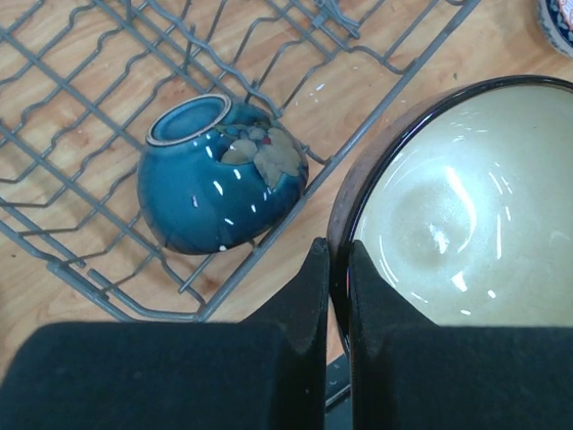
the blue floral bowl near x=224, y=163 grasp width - 11 cm
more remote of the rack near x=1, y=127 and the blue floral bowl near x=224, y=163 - the rack
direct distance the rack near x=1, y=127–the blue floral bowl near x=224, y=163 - 21 cm
